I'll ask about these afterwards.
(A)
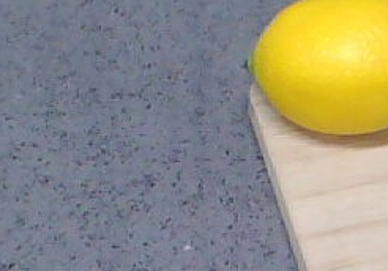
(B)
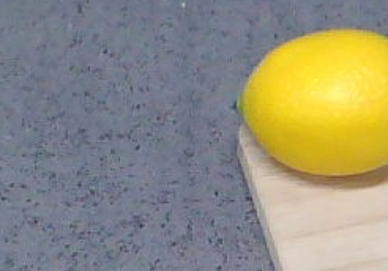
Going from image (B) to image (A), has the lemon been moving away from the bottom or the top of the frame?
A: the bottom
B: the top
A
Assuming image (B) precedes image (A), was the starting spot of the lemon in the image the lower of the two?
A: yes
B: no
A
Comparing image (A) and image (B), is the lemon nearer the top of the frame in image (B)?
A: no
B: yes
A
